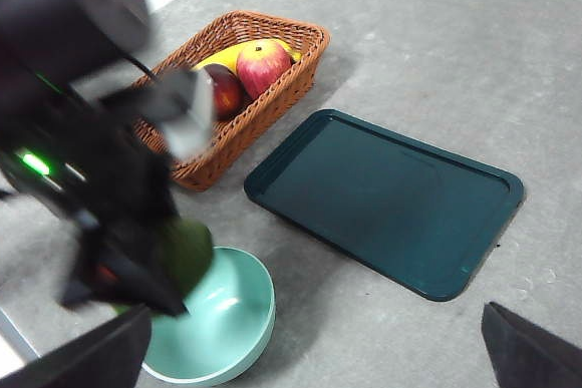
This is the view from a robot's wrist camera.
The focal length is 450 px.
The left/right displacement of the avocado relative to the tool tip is 9.0 centimeters to the left.
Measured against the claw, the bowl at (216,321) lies left.
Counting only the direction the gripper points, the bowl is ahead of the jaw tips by 24.4 centimeters.
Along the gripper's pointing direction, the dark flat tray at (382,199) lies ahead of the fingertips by 33.8 centimeters.
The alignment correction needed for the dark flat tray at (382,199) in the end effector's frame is 6.9 centimeters to the right and 8.8 centimeters down.
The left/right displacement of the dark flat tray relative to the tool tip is 6.9 centimeters to the right.
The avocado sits 30.5 centimeters from the camera.
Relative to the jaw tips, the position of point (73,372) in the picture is lower.
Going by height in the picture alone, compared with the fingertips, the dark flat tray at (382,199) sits higher.
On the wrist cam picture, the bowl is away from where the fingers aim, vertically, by 17.3 centimeters down.
